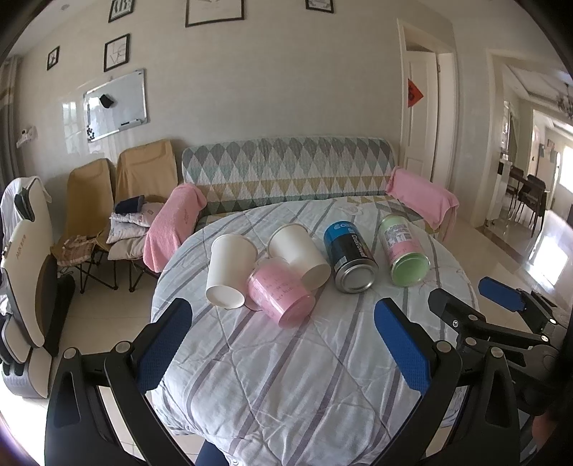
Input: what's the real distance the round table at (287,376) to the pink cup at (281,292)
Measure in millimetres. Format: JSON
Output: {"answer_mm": 93}
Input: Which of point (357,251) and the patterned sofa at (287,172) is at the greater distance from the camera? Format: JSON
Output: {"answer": "patterned sofa at (287,172)"}
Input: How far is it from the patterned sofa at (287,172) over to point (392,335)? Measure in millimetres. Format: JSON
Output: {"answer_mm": 1380}
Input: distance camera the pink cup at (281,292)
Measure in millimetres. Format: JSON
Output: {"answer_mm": 237}
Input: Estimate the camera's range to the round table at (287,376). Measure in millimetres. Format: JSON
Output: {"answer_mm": 193}
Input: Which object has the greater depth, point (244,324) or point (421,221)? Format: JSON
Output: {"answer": "point (421,221)"}
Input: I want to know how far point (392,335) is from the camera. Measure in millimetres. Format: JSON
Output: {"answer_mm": 85}
